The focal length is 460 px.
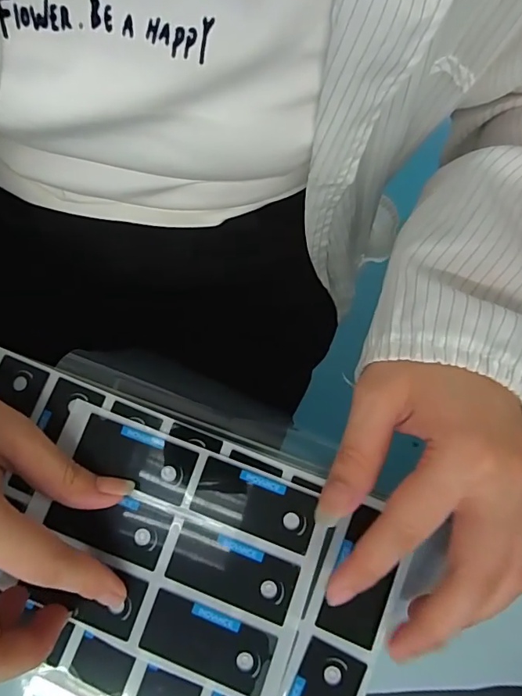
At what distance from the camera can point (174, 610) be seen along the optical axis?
8.47 inches

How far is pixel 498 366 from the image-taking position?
0.675 feet

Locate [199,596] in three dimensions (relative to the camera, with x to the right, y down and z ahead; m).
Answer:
(-0.030, 0.118, 0.217)

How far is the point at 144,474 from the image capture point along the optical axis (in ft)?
0.743

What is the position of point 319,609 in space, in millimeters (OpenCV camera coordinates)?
(27, 123, 219)

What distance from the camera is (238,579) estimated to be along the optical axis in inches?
8.65

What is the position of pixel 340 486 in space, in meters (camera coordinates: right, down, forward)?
(0.035, 0.062, 0.208)

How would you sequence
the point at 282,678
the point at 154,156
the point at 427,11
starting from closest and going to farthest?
the point at 427,11
the point at 282,678
the point at 154,156

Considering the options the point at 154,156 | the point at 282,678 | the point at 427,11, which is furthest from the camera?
the point at 154,156

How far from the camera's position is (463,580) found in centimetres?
19.3

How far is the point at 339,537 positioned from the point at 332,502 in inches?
1.20

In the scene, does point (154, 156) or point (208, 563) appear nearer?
point (208, 563)

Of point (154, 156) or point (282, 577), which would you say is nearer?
point (282, 577)

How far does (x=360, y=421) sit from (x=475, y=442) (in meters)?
0.047

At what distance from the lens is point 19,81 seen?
0.214m

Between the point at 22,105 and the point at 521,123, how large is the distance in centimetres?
27.3

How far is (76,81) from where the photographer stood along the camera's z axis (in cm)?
21.5

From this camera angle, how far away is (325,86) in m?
0.216

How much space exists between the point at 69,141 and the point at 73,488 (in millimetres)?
187

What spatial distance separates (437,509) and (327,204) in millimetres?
198

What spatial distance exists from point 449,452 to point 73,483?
162 mm

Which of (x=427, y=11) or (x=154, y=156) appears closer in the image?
(x=427, y=11)

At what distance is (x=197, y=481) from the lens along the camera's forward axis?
0.228 metres
